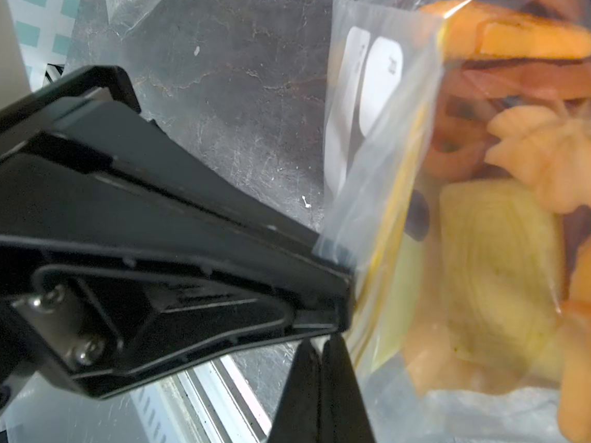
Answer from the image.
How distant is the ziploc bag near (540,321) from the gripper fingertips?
From the fingertips, the distance to the ziploc bag near (540,321) comes to 0.064 meters.
